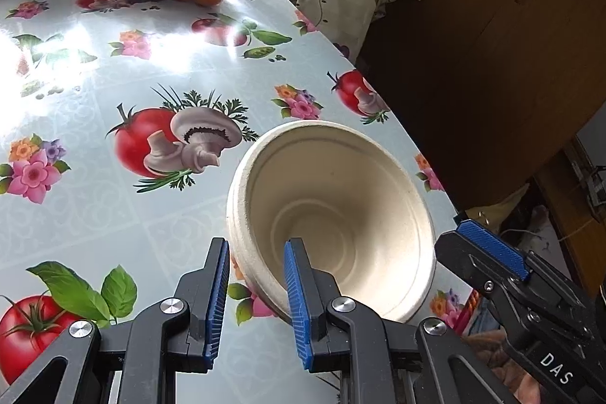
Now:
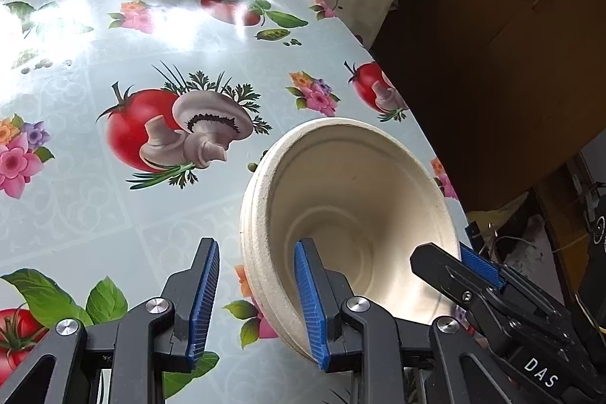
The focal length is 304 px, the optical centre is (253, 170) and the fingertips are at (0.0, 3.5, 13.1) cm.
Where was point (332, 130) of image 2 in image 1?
[305, 130]
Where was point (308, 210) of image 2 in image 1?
[292, 203]
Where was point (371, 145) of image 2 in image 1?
[344, 142]
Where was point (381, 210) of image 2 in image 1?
[360, 202]
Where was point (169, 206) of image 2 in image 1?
[171, 205]
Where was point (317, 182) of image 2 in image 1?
[295, 177]
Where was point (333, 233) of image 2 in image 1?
[316, 222]
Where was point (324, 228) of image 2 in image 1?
[307, 218]
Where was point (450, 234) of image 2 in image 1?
[425, 224]
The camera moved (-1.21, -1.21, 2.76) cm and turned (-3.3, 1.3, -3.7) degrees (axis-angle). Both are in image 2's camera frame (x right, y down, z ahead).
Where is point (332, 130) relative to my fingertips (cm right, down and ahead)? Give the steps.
In image 1: (305, 130)
Lens distortion: small
Without the rotation = (305, 130) rotated by (3.3, -1.3, 3.7) degrees = (301, 115)
Shift in x = 301 - 332 = -31 px
Pixels from centre = 301 - 253 = 48 px
Depth = (focal length * move right - pixels from centre * move ahead) / shift = (304 * (-1.21) - 48 * 2.76) / (-31) = (-367.84 - 132.48) / (-31) = -500.32 / (-31) = 16.1 cm
Right of the camera = (x - centre x) * depth / focal length = (332 - 253) * 16.1 / 304 = 4.2 cm
Down from the camera = (y - centre y) * depth / focal length = (130 - 170) * 16.1 / 304 = -2.1 cm
Offset = (right, down, depth) - fingertips = (4.2, -2.1, 16.1) - (0.0, 3.5, 13.1) = (4.2, -5.6, 3.0) cm
If I closed now, would that point be between the fingertips? no
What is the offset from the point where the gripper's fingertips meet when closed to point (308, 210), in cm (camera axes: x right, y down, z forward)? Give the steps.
In image 1: (292, 203)
Lens distortion: small
Without the rotation = (292, 203) rotated by (3.3, -1.3, 3.7) degrees = (283, 188)
Shift in x = 283 - 308 = -25 px
Pixels from centre = 283 - 253 = 30 px
Depth = (focal length * move right - pixels from centre * move ahead) / shift = (304 * (-1.21) - 30 * 2.76) / (-25) = (-367.84 - 82.8) / (-25) = -450.64 / (-25) = 18.0 cm
Right of the camera = (x - centre x) * depth / focal length = (308 - 253) * 18.0 / 304 = 3.3 cm
Down from the camera = (y - centre y) * depth / focal length = (210 - 170) * 18.0 / 304 = 2.4 cm
Offset = (right, down, depth) - fingertips = (3.3, 2.4, 18.0) - (0.0, 3.5, 13.1) = (3.3, -1.1, 4.9) cm
If I closed now, would that point be between the fingertips? no
